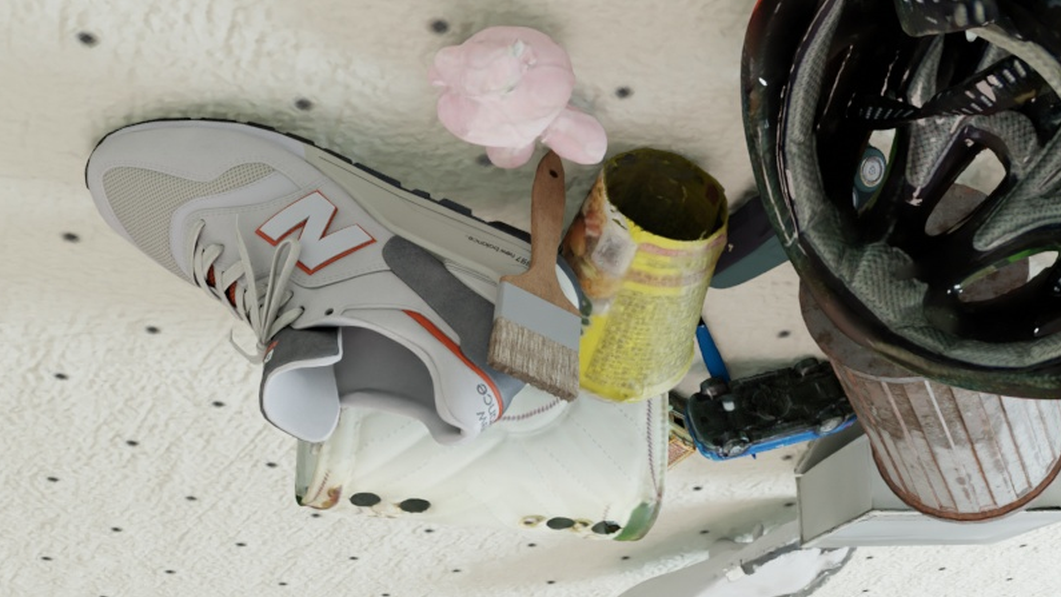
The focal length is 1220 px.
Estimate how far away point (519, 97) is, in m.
0.532
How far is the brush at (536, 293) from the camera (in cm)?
57.7
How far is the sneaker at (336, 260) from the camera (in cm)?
55.6
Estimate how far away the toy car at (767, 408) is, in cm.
81.5
